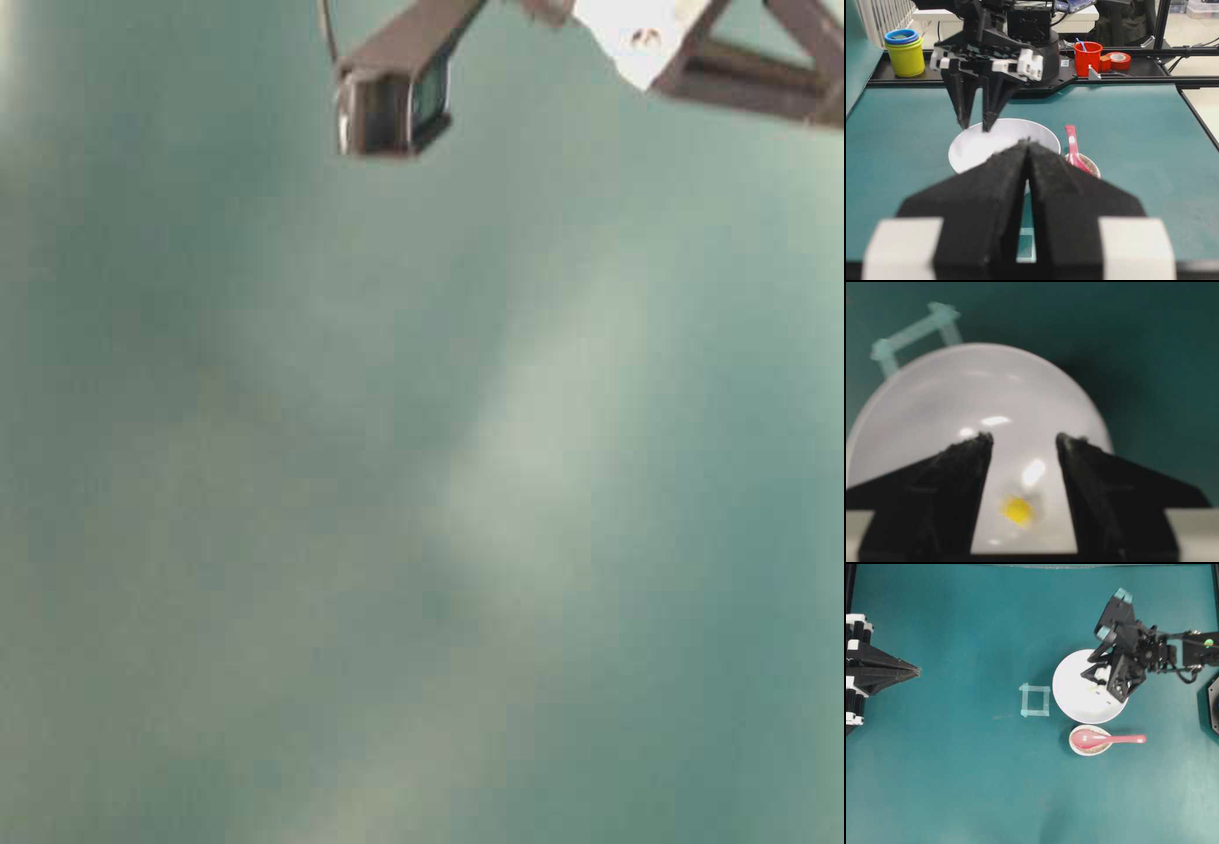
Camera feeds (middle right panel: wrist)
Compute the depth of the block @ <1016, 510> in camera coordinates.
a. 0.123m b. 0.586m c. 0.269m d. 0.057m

c.

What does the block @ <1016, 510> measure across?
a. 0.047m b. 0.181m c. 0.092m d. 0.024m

d.

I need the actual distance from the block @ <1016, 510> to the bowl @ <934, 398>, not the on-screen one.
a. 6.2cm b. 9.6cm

b.

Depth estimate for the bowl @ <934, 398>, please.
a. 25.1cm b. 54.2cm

a.

